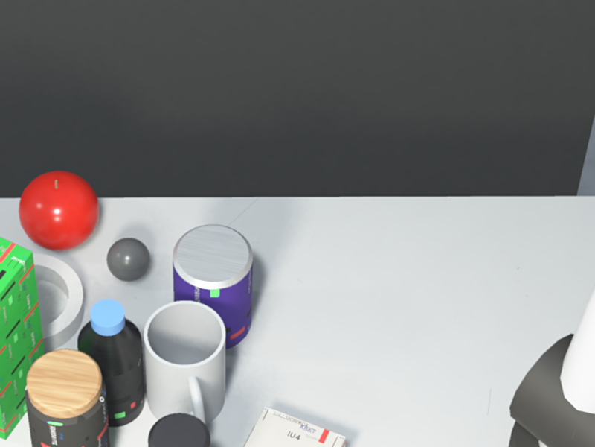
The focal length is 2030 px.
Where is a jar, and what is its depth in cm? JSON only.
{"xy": [67, 401], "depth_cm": 171.1}
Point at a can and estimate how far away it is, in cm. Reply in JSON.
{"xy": [216, 276], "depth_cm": 184.4}
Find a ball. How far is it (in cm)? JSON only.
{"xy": [128, 259], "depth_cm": 194.2}
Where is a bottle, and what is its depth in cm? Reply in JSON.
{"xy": [116, 360], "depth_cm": 179.2}
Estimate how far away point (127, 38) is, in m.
2.224
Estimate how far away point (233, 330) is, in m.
1.903
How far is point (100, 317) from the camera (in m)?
1.774
